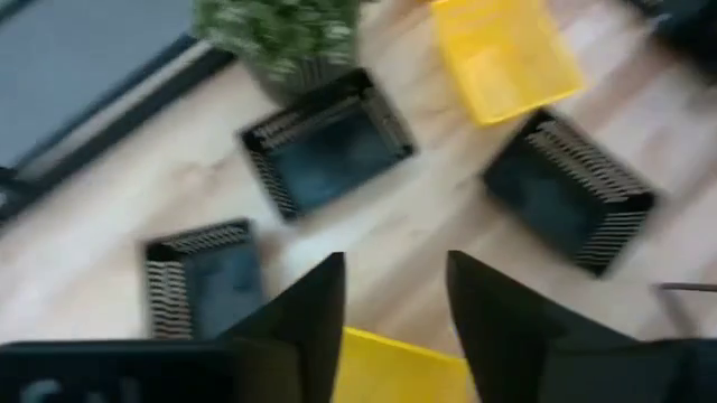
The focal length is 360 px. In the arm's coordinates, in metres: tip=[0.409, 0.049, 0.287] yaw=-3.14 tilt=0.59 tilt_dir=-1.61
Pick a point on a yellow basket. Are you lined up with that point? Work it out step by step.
Yellow basket: at (509, 59)
Going straight down, the gripper lands at: (363, 286)
Error right in the image ≈ 0.178 m
Error up in the image ≈ 0.273 m
Image right, in the arm's axes = (cos(yaw), sin(yaw)) = (cos(-3.14), sin(-3.14)) = (-1.000, -0.002)
Image up, in the arm's axes = (-sin(yaw), cos(yaw)) = (0.002, -1.000)
Move = error right · image right + error up · image up = 0.178 · (-1.000, -0.002) + 0.273 · (0.002, -1.000) = (-0.177, -0.273) m
Target = tip + move = (0.409, 0.049) + (-0.177, -0.273) = (0.232, -0.224) m
Distance to move = √((-0.177)² + (-0.273)²) = 0.325 m
Lined up (within 0.02 m)? 0.325 ≥ 0.02, so no
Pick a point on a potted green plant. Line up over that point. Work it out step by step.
Potted green plant: at (289, 37)
Going straight down, the gripper lands at: (363, 286)
Error right in the image ≈ -0.063 m
Error up in the image ≈ 0.185 m
Image right, in the arm's axes = (cos(yaw), sin(yaw)) = (cos(-3.14), sin(-3.14)) = (-1.000, -0.002)
Image up, in the arm's axes = (-sin(yaw), cos(yaw)) = (0.002, -1.000)
Move = error right · image right + error up · image up = -0.063 · (-1.000, -0.002) + 0.185 · (0.002, -1.000) = (0.063, -0.185) m
Target = tip + move = (0.409, 0.049) + (0.063, -0.185) = (0.472, -0.136) m
Distance to move = √(0.063² + (-0.185)²) = 0.195 m
Lined up before moving (within 0.02 m)? 0.195 ≥ 0.02, so no
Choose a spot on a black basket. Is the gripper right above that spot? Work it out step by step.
Black basket: at (571, 191)
Going straight down, the gripper lands at: (363, 286)
Error right in the image ≈ 0.237 m
Error up in the image ≈ 0.105 m
Image right, in the arm's axes = (cos(yaw), sin(yaw)) = (cos(-3.14), sin(-3.14)) = (-1.000, -0.002)
Image up, in the arm's axes = (-sin(yaw), cos(yaw)) = (0.002, -1.000)
Move = error right · image right + error up · image up = 0.237 · (-1.000, -0.002) + 0.105 · (0.002, -1.000) = (-0.237, -0.105) m
Target = tip + move = (0.409, 0.049) + (-0.237, -0.105) = (0.172, -0.056) m
Distance to move = √((-0.237)² + (-0.105)²) = 0.259 m
Lined up (within 0.02 m)? 0.259 ≥ 0.02, so no
